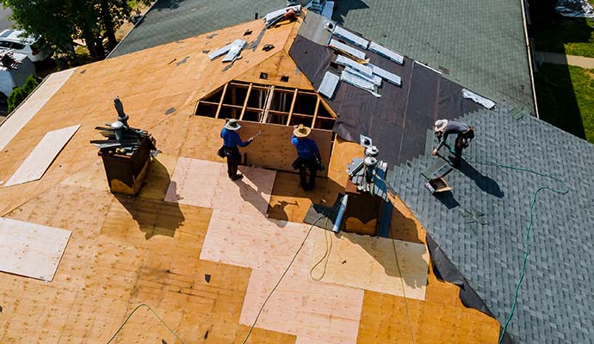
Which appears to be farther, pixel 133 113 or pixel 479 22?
pixel 479 22

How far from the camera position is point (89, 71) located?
20984 mm

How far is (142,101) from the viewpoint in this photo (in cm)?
1738

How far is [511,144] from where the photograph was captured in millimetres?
16719

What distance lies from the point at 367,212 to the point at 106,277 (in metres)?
7.05

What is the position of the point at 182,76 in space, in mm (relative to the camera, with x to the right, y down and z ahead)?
(-4432, -3668, 18031)

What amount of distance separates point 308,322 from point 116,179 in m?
6.75

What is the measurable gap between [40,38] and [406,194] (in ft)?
86.8

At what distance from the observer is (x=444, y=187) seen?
1422 cm

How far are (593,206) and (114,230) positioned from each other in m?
15.1

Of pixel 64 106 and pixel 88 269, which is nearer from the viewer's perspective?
pixel 88 269

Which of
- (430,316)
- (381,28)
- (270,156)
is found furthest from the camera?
(381,28)

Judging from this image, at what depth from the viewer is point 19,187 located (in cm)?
1445

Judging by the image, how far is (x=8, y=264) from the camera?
483 inches

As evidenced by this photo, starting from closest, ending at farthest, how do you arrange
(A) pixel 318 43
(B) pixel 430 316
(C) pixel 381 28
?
(B) pixel 430 316 → (A) pixel 318 43 → (C) pixel 381 28

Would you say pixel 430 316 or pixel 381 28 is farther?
pixel 381 28

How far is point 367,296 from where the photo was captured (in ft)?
38.9

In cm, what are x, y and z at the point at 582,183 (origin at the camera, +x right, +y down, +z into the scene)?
(984, 40, 1612)

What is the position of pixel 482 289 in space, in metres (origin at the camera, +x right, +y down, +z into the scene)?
(4.79, 3.04, 12.08)

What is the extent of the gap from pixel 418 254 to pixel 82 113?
43.9 feet

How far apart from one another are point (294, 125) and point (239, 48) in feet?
15.0

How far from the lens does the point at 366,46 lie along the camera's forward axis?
18797 mm

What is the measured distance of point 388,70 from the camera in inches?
713
